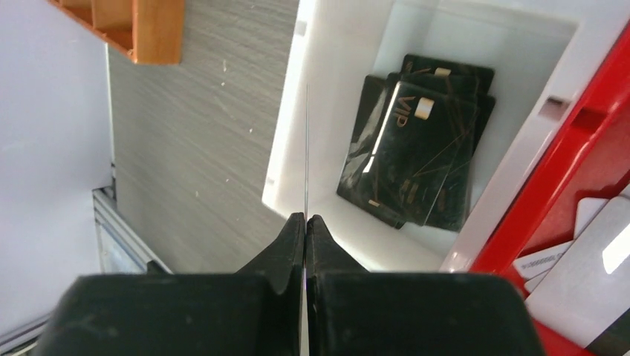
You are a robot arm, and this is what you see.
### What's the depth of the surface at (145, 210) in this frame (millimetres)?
502 millimetres

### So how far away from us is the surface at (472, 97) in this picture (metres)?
0.182 metres

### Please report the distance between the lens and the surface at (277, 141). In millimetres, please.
186 millimetres

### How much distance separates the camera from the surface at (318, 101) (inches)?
7.3 inches

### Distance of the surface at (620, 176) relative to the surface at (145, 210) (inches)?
21.3 inches

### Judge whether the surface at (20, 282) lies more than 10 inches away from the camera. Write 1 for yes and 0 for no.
1

